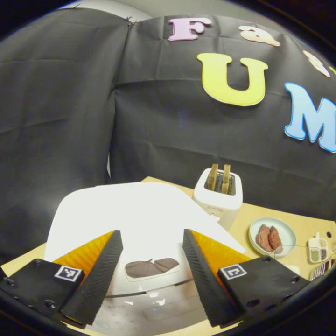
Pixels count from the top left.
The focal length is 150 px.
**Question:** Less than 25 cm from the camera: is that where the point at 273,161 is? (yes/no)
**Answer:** No.

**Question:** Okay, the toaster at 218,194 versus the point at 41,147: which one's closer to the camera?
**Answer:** The toaster at 218,194.

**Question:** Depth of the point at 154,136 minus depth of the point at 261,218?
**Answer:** Around 30.3 cm.

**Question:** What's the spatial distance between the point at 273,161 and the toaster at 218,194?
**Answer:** Around 40.1 cm.

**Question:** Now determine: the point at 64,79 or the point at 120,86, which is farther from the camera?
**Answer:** The point at 120,86.

